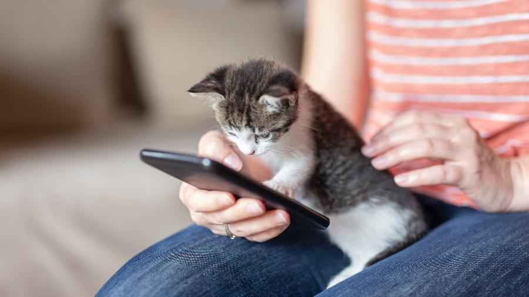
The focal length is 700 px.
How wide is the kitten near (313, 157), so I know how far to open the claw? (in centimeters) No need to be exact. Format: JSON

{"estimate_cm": 7}

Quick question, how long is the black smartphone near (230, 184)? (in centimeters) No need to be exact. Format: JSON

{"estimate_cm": 12}

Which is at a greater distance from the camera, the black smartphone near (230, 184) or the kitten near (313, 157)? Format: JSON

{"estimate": "kitten"}

